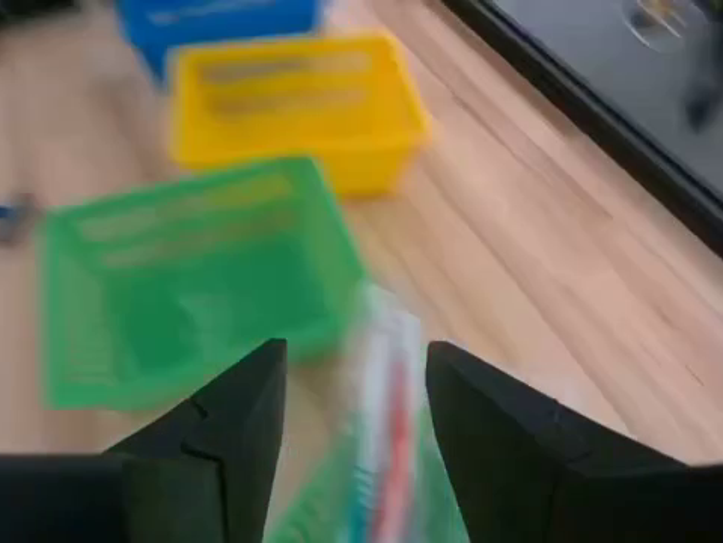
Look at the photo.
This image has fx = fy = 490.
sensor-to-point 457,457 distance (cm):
9
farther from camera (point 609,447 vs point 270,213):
point 270,213
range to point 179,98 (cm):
30
